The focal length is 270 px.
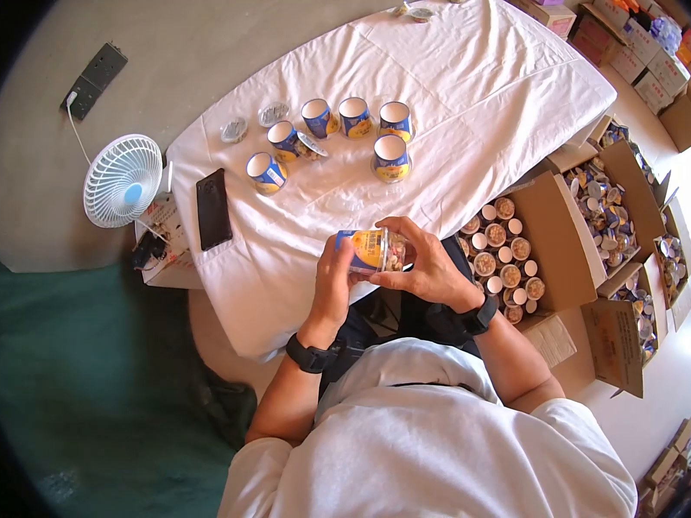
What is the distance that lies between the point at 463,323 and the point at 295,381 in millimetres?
225

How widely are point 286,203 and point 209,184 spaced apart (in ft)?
0.641

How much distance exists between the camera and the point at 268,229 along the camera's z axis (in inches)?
17.37

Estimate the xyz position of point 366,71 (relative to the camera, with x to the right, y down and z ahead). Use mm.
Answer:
(38, -408, 471)

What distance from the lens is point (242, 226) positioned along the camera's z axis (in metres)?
0.456

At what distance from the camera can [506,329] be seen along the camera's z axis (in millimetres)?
283

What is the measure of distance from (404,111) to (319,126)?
15.1cm

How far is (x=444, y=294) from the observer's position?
0.292m

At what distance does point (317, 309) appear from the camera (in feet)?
1.021

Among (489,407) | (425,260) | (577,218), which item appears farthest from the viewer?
(577,218)

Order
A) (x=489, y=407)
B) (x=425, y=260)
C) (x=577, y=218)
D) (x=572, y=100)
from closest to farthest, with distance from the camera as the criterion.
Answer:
(x=489, y=407) < (x=425, y=260) < (x=572, y=100) < (x=577, y=218)

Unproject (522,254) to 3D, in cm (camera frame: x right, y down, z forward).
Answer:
(52.2, -1.3, 66.2)

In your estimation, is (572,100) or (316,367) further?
(572,100)

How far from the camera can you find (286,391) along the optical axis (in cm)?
30.1

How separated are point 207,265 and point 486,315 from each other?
0.475m

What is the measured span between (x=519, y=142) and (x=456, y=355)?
1.307 feet

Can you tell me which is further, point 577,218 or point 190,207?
point 577,218

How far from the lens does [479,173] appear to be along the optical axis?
0.387 m

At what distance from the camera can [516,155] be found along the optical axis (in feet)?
1.217

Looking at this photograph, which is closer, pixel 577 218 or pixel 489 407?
pixel 489 407

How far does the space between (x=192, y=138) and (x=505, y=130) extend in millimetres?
708

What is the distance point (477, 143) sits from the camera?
39.8 centimetres

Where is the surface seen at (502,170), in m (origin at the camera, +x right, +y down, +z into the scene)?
(0.258, -0.150, 0.367)
